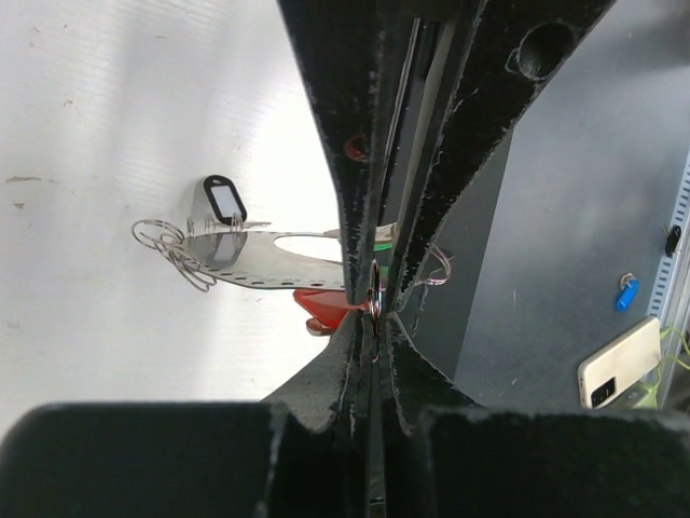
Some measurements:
**Question:** Identify whichever of the spot at (100, 354) and the spot at (552, 327) lies farther from the camera.
**Answer:** The spot at (552, 327)

**Question:** Which is farther out, the spot at (184, 330) or the spot at (396, 341)?
**Answer:** The spot at (184, 330)

**Question:** I'm trying to tell which is farther from the camera, the spot at (639, 326) or the spot at (135, 38).
**Answer:** The spot at (639, 326)

